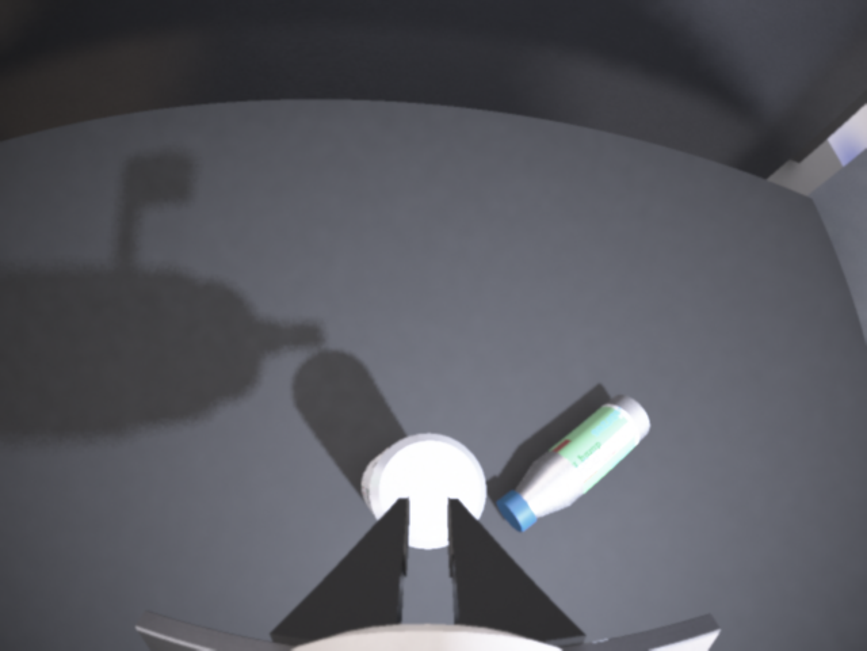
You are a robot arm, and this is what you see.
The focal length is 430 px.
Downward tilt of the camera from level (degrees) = 67
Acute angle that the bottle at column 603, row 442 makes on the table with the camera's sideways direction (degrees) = 33
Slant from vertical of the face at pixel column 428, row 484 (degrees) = 90
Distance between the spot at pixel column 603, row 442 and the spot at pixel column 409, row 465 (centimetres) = 18.3
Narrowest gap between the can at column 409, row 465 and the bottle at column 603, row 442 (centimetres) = 4.5
